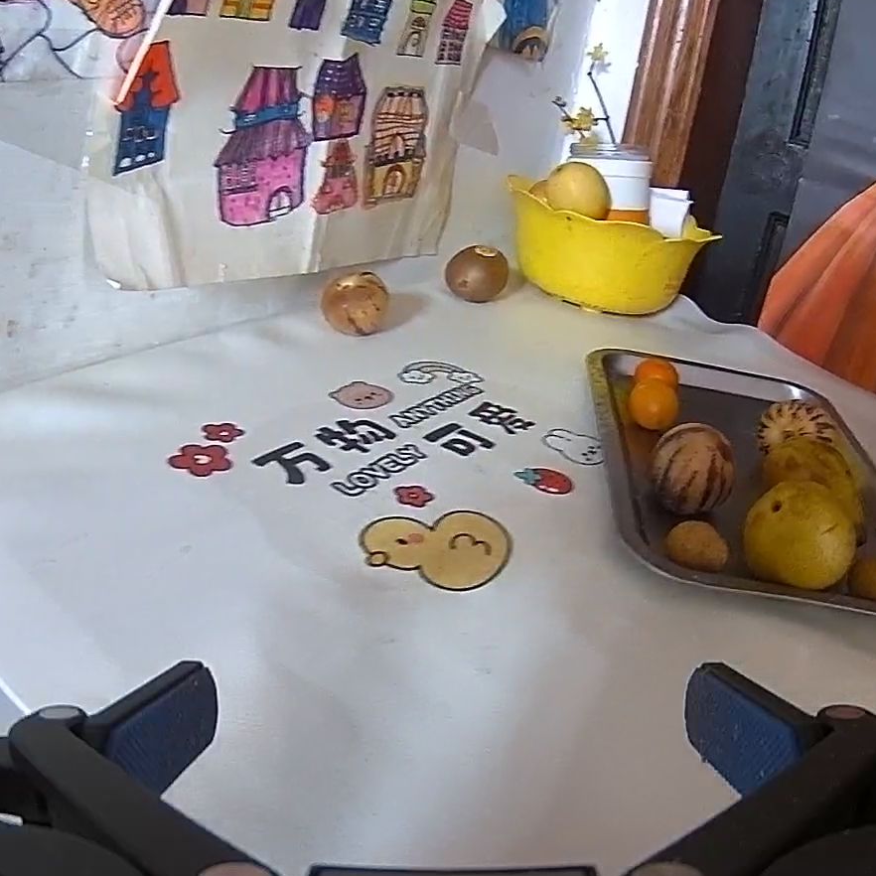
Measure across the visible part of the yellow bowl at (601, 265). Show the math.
True size: about 16.7 cm
Edges: (515, 233), (686, 273)
Size in pixels = sqrt((686 - 515)^2 + (273 - 233)^2) = 176 px
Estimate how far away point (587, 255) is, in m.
0.634
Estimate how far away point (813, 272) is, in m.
0.885
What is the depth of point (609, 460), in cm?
40.2
